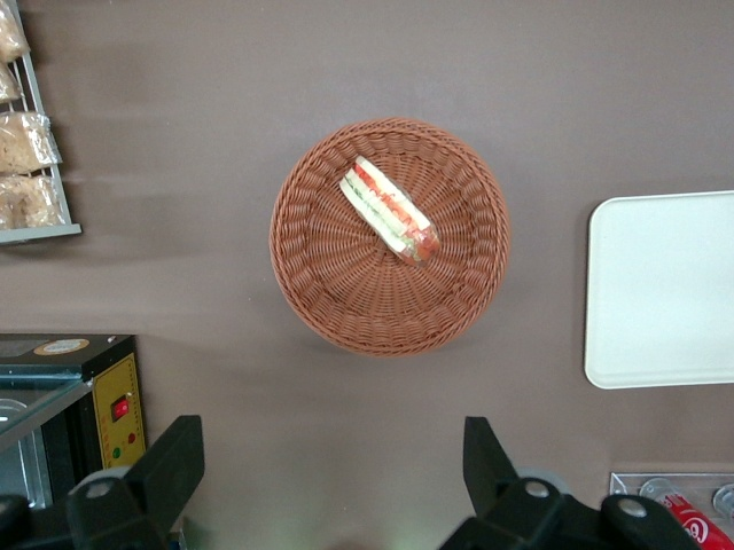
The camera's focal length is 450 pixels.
Q1. Is the gap between the fingertips and the basket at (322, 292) smaller than 0.2 m?
A1. No.

